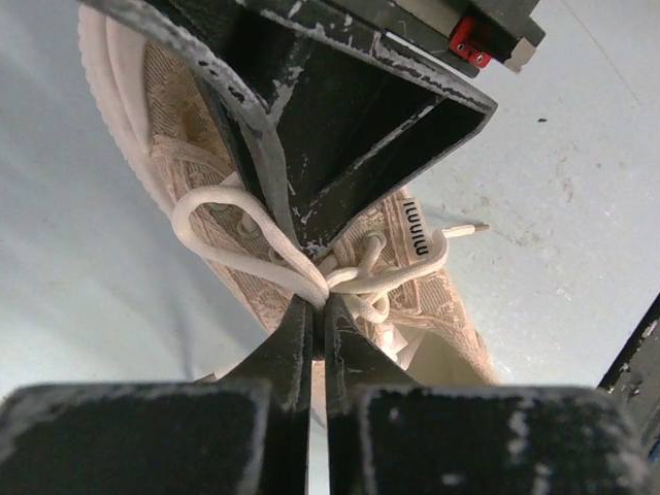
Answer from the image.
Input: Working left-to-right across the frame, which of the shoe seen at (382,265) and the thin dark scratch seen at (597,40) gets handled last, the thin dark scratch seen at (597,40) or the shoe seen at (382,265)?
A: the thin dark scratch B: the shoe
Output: A
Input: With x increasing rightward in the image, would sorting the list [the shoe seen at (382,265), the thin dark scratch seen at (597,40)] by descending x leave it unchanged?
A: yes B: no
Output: B
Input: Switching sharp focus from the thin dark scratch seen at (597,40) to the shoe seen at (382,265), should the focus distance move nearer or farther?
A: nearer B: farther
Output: A
